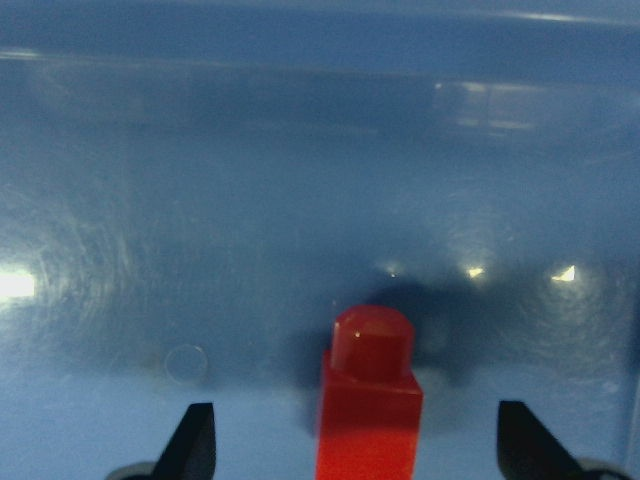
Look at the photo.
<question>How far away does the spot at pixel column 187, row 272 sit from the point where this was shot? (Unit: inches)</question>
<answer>About 6.7 inches</answer>
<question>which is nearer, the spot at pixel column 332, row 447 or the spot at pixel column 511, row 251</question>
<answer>The spot at pixel column 332, row 447</answer>
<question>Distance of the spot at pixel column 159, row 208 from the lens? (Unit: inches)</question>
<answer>About 6.5 inches</answer>
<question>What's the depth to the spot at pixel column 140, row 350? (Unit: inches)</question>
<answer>About 6.8 inches</answer>
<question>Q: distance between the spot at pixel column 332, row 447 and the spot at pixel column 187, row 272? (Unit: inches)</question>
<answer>About 3.1 inches</answer>
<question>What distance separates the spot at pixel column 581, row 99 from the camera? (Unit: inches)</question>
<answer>About 6.4 inches</answer>
